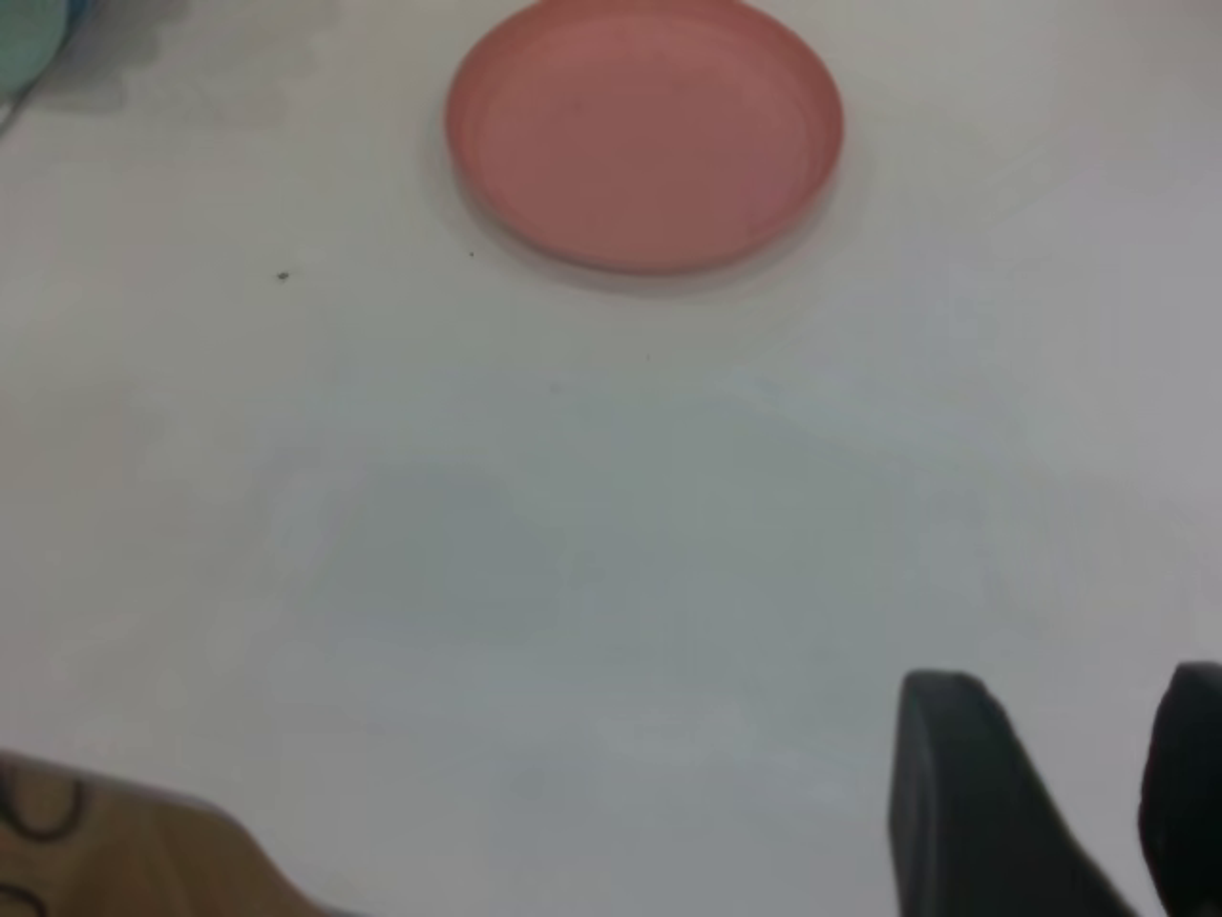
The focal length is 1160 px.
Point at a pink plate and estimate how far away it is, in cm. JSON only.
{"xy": [642, 134], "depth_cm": 60.2}
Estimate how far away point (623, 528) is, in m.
0.490
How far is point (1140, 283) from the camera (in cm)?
55.6
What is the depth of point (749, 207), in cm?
57.6
